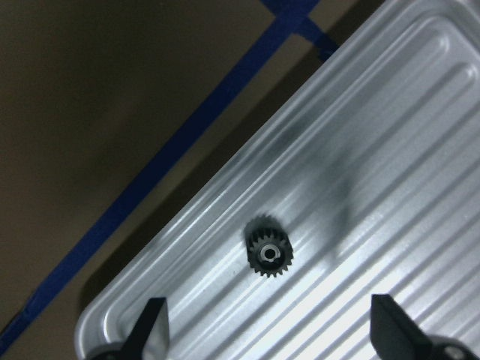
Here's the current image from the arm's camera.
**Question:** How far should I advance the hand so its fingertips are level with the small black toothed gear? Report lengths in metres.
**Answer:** about 0.007 m

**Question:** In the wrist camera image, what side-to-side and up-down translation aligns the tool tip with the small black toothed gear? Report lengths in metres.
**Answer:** right by 0.001 m, then up by 0.026 m

